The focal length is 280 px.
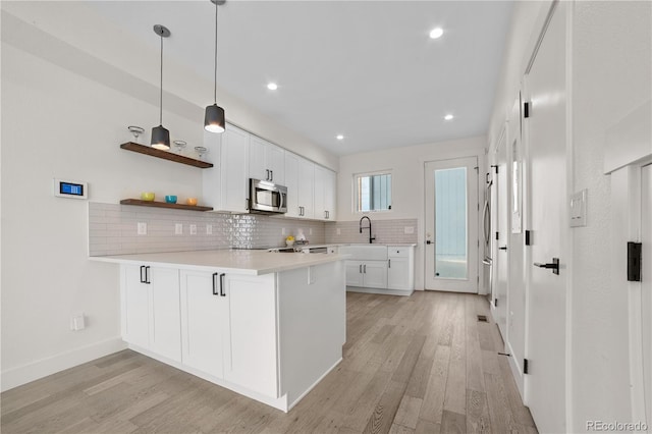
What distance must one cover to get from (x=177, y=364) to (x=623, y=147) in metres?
2.79

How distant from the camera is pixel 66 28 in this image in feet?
6.84

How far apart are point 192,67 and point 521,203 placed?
324 centimetres

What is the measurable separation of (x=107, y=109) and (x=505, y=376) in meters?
3.98

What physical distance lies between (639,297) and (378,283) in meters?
4.46

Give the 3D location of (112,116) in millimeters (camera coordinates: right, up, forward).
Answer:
(-1971, 927, 2617)

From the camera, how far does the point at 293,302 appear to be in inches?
70.9

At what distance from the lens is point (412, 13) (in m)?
2.18

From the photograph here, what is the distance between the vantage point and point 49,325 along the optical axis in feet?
7.23

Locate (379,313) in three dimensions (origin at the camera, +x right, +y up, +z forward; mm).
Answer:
(708, -1274, 3752)

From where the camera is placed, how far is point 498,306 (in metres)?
3.06

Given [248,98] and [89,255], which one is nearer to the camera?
[89,255]

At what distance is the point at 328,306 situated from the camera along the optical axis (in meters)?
2.20

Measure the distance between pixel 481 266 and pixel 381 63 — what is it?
373cm

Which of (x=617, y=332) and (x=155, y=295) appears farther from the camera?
(x=155, y=295)

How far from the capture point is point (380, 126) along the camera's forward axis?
14.8 ft

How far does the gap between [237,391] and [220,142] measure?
103 inches

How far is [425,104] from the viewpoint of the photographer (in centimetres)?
371

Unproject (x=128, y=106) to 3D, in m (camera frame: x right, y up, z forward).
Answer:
(-1.90, 1.06, 2.73)

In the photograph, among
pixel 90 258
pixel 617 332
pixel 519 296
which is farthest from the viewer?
pixel 90 258

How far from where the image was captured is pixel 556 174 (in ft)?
4.20

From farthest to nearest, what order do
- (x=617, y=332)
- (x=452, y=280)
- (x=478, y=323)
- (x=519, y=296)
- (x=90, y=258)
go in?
(x=452, y=280) → (x=478, y=323) → (x=90, y=258) → (x=519, y=296) → (x=617, y=332)

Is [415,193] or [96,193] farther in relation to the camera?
[415,193]
